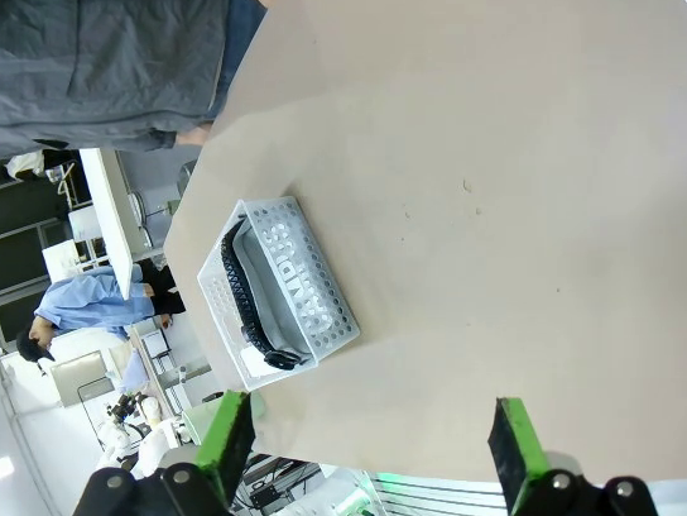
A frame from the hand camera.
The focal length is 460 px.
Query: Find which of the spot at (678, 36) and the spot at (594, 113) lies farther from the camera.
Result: The spot at (594, 113), I'd say.
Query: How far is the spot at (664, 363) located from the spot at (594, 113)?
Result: Approximately 6.4 inches.
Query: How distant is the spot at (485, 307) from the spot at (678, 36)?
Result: They're about 9.7 inches apart.
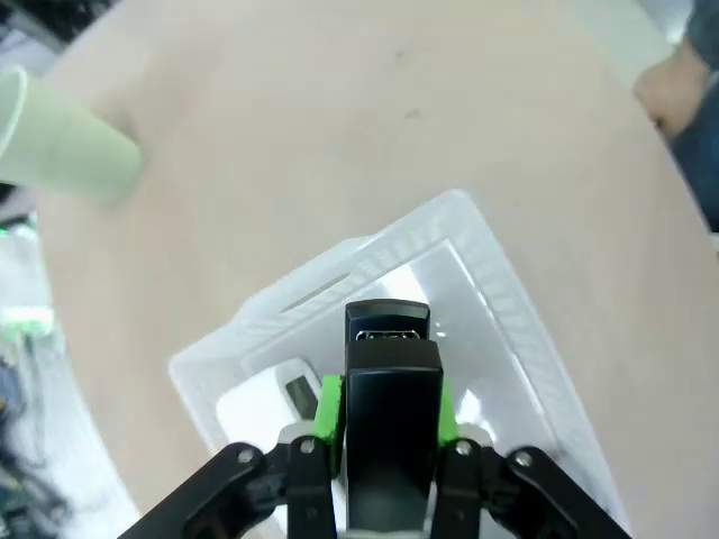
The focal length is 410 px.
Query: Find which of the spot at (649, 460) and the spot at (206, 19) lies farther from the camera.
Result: The spot at (206, 19), I'd say.
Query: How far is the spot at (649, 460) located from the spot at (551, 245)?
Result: Approximately 7.1 inches.
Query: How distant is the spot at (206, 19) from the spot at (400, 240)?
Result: They're about 13.0 inches apart.
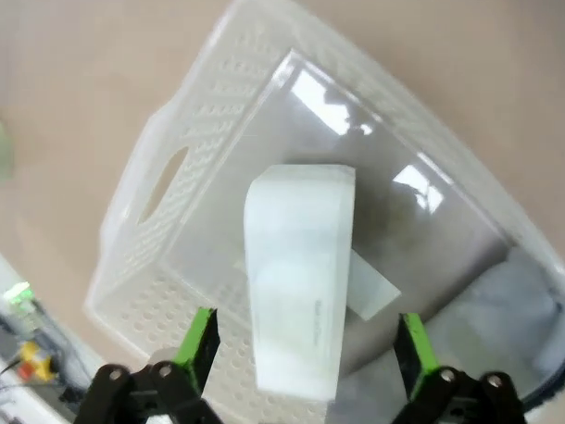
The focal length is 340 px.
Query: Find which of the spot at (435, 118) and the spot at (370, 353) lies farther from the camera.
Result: The spot at (370, 353), I'd say.
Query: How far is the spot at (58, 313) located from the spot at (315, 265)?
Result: Approximately 15.3 inches.
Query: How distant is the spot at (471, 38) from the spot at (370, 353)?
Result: They're about 9.0 inches apart.
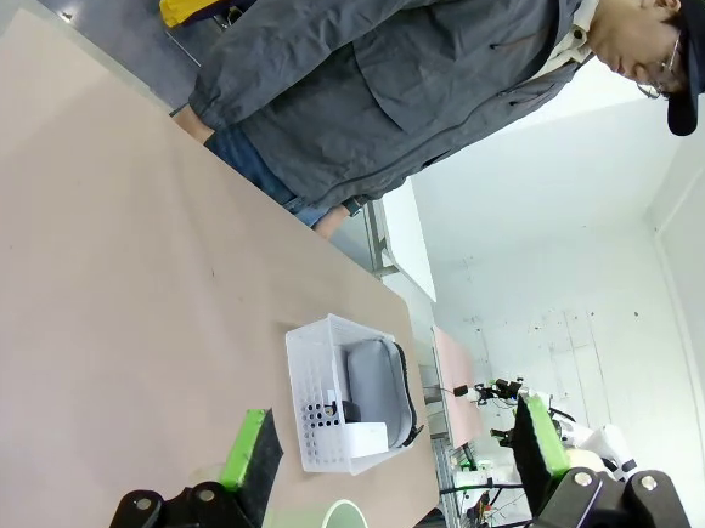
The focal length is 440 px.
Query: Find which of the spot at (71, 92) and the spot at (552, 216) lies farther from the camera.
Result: The spot at (552, 216), I'd say.
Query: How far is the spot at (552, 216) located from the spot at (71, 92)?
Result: Approximately 143.6 inches.
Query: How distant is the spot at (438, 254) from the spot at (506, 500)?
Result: They're about 86.5 inches apart.
